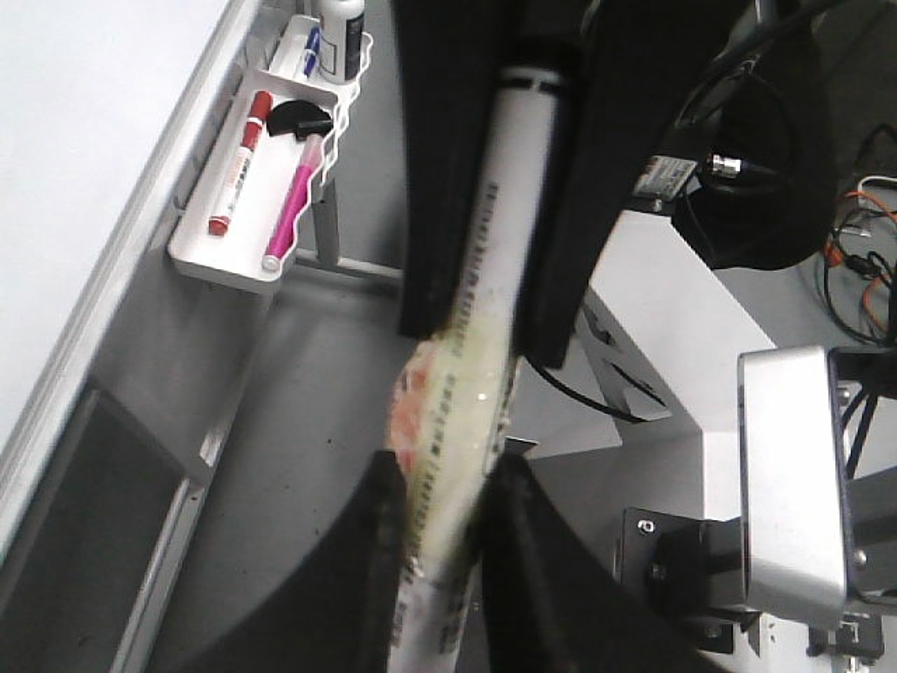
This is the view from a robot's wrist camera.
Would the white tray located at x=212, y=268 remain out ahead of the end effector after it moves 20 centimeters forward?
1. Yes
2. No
1.
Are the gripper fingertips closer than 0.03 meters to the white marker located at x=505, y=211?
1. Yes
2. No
2.
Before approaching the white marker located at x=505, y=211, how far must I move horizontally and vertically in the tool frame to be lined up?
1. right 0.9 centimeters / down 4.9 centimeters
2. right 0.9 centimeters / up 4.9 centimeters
2.
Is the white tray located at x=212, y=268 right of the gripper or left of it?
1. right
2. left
2.
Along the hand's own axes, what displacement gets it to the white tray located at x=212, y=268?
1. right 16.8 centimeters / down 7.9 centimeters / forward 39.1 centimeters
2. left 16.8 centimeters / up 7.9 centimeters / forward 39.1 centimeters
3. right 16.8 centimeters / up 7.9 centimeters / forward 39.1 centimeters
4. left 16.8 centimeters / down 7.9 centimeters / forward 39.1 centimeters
4.
